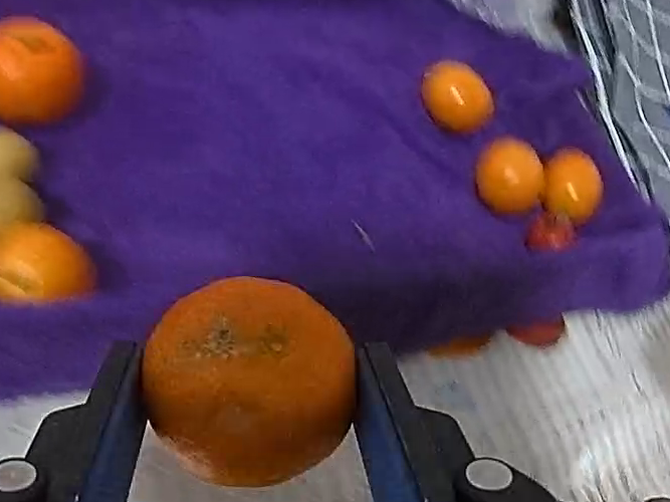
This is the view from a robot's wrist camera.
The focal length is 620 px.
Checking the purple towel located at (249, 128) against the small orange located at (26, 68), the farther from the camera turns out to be the purple towel.
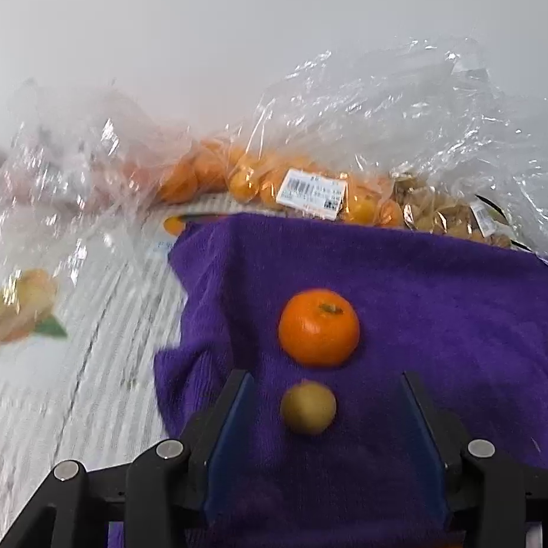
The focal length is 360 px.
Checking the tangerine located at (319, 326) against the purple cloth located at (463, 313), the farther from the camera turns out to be the purple cloth.
